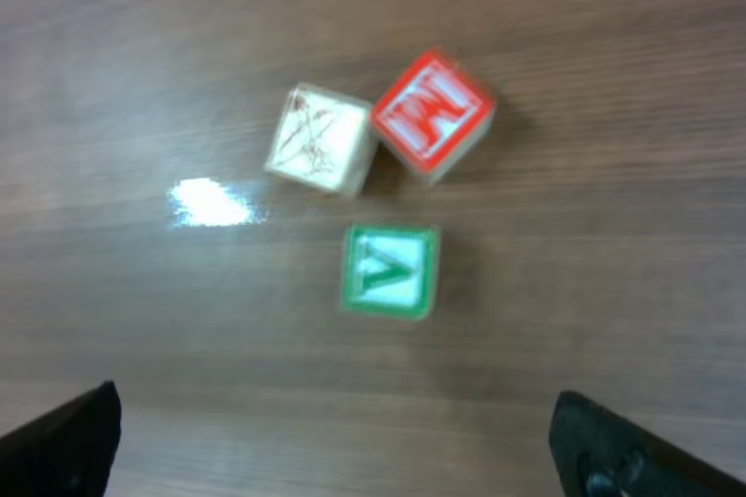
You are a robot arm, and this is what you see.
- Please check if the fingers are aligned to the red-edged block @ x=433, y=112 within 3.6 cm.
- Nope
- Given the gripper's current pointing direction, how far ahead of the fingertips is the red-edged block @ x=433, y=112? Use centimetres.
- 8.0 cm
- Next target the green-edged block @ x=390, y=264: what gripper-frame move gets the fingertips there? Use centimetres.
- 1.8 cm right, then 0.3 cm up, then 6.4 cm forward
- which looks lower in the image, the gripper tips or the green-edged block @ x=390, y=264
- The gripper tips
